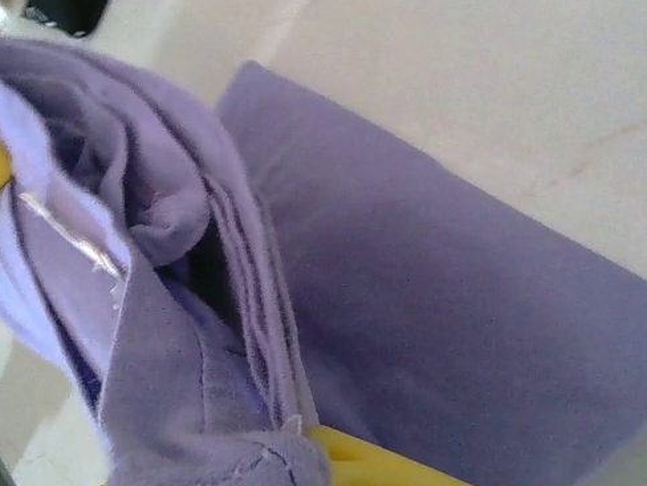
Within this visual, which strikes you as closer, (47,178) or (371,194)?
(47,178)

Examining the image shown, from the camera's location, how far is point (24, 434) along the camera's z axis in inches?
14.72

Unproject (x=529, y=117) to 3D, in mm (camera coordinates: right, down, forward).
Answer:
(81, -49, 213)

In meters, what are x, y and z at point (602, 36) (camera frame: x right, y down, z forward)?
(0.104, -0.077, 0.204)

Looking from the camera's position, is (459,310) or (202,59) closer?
(459,310)

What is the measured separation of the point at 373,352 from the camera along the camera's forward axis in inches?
8.85

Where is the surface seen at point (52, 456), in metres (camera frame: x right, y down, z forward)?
(-0.193, 0.152, 0.351)

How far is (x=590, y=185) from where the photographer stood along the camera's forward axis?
0.197 m

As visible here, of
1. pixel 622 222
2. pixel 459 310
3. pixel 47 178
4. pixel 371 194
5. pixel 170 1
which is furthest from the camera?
pixel 170 1

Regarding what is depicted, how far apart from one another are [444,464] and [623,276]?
0.093 metres

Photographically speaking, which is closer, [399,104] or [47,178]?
[47,178]

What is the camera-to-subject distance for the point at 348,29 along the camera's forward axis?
26.9 centimetres

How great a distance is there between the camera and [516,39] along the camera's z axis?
22.2 centimetres

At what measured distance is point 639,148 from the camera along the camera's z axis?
0.626ft

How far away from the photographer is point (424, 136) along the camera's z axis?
0.236m

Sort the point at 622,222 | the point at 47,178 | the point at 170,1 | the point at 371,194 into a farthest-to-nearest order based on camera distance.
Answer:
the point at 170,1
the point at 371,194
the point at 622,222
the point at 47,178

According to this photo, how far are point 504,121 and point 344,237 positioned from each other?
83 millimetres

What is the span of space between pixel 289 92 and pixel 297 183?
53 mm

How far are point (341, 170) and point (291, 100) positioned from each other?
0.055 meters

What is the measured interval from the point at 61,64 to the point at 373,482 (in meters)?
0.157

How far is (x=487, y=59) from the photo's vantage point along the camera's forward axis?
0.744 ft

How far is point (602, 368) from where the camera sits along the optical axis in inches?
7.14

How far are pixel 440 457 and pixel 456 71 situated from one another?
6.34 inches
